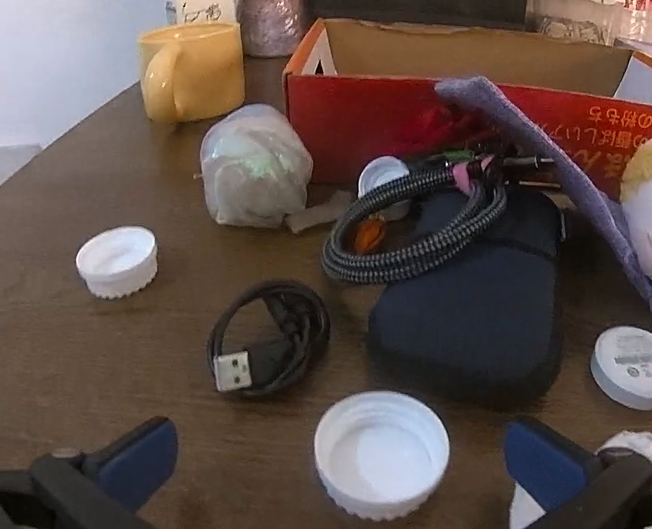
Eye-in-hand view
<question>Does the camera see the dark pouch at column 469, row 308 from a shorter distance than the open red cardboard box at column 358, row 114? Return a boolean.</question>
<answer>true</answer>
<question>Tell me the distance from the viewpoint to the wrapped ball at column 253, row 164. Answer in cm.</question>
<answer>25.3 centimetres</answer>
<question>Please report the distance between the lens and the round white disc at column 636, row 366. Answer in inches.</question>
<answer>7.1 inches</answer>
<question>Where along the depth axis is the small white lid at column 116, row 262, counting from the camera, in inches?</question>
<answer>9.4 inches</answer>
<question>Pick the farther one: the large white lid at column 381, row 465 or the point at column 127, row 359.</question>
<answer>the point at column 127, row 359</answer>
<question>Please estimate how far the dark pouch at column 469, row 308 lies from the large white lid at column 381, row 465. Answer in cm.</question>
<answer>6.9 centimetres</answer>
